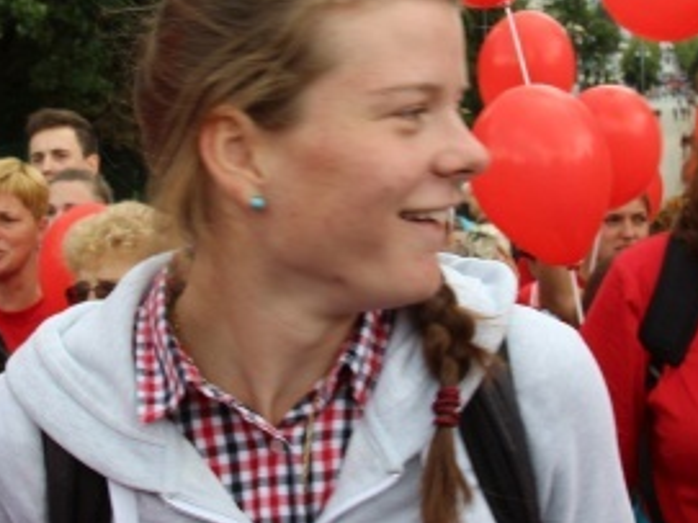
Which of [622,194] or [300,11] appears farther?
[622,194]

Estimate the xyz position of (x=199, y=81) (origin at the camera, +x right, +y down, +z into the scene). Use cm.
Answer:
(-18, -21, 180)

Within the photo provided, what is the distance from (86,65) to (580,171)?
1789 centimetres

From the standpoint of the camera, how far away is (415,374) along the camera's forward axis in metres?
1.79

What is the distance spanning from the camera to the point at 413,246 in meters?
1.71

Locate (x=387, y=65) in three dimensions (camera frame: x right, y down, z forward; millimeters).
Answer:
(43, -219, 1714)

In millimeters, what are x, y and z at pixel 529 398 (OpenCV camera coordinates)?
(205, 155, 1784)

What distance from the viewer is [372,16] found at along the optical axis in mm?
1736

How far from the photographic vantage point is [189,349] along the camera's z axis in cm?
184

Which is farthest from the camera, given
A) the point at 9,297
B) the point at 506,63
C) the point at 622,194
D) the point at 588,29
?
the point at 588,29

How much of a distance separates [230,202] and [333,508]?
380 millimetres

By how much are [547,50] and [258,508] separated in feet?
17.3

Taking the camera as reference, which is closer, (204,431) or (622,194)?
(204,431)

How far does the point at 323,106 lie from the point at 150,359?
37 cm

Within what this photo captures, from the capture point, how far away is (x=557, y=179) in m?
4.42

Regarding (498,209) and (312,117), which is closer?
(312,117)

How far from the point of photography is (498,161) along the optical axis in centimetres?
452

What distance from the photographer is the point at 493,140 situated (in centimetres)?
457

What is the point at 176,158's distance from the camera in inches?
73.5

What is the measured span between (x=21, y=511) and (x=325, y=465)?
1.16 ft

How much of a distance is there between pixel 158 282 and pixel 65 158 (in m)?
4.18

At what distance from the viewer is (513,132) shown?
4510mm

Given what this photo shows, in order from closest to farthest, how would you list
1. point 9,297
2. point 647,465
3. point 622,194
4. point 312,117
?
1. point 312,117
2. point 647,465
3. point 9,297
4. point 622,194
